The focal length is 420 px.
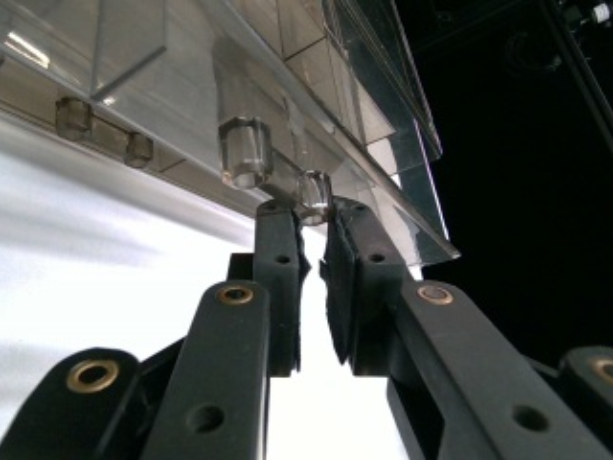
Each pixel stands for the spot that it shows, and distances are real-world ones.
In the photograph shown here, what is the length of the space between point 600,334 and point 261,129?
118.0 cm

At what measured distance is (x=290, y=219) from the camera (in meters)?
0.098

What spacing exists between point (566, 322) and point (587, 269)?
0.142 metres

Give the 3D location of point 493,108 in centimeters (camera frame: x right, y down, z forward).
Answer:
(57.7, -37.8, 132.2)

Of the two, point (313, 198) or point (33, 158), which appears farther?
point (33, 158)

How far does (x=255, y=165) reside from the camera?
0.086 metres

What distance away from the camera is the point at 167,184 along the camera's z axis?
183mm

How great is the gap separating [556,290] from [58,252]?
1199 mm

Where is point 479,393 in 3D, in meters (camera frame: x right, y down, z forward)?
(0.022, 0.021, 0.055)

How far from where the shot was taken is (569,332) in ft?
3.417

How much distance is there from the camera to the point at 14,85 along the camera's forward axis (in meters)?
0.117

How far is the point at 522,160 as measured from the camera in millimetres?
1230

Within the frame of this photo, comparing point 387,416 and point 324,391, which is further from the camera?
point 387,416

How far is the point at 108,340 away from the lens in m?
0.136

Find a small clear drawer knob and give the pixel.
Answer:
(315,192)

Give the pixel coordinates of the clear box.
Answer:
(192, 87)

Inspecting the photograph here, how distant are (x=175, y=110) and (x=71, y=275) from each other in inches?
3.08

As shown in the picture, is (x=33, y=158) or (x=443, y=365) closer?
(x=443, y=365)

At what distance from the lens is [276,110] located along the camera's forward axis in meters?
0.089
